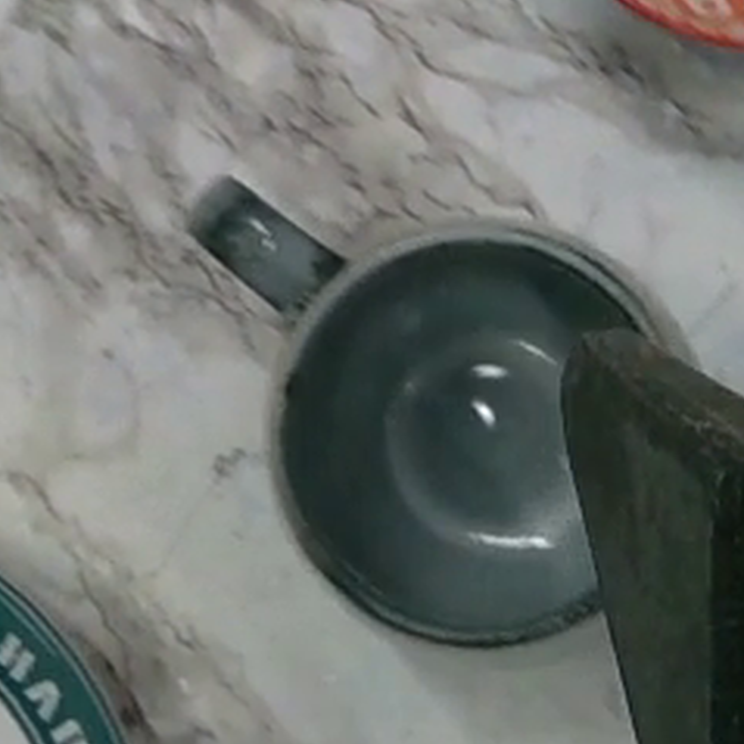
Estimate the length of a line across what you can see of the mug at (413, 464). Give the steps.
Real size ≈ 7.7 cm
Opposite edges: (389, 624), (449, 227)
Size in pixels = √((449 − 389)² + (624 − 227)²) = 402 px
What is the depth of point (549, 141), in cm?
32.9
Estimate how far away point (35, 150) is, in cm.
36.3
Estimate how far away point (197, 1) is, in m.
0.36
